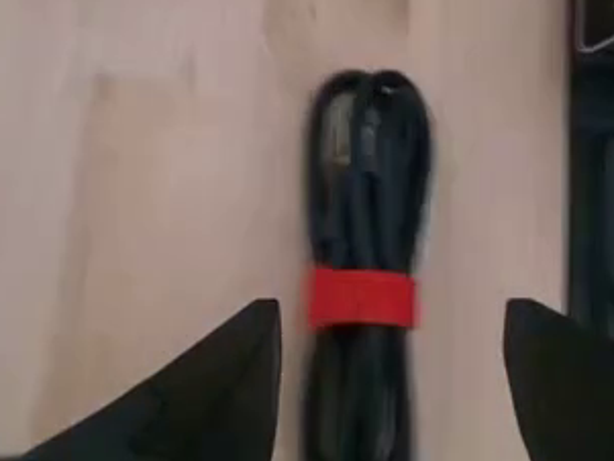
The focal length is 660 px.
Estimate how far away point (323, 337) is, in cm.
17.1
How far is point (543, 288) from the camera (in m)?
0.206
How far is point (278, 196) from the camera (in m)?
0.190
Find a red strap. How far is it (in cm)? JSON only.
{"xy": [357, 296], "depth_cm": 16.4}
